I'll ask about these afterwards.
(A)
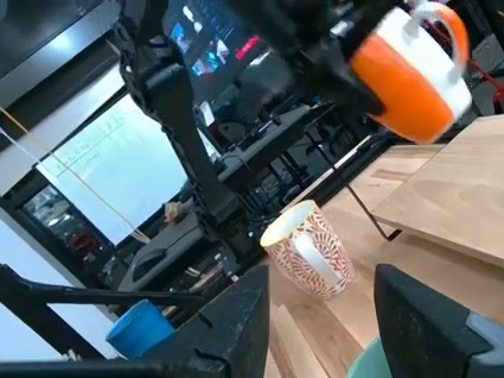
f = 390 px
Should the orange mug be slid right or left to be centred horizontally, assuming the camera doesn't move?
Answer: Left
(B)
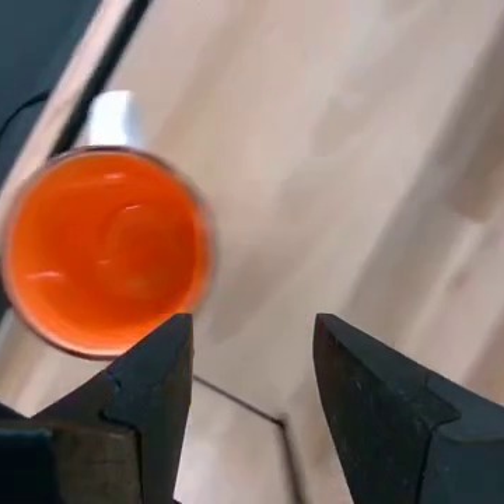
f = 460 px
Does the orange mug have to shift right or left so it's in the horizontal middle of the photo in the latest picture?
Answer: Right
